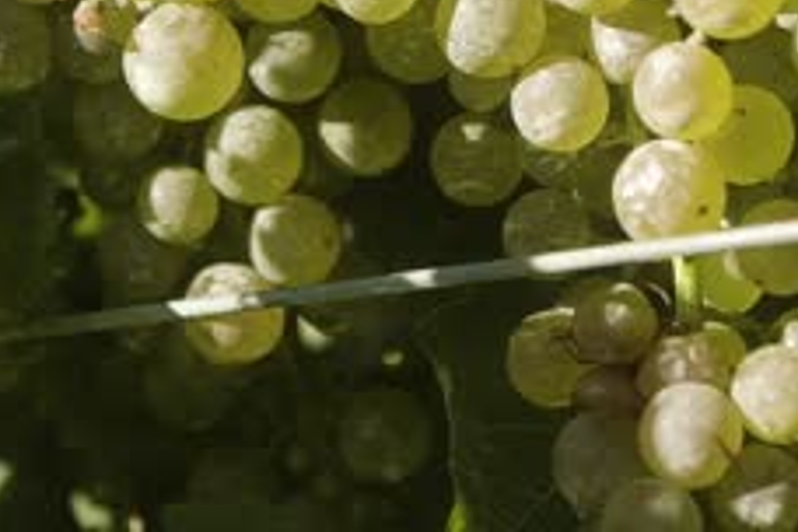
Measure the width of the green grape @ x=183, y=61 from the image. To fit around the green grape @ x=183, y=61, the fingers should spread 0.015 meters.
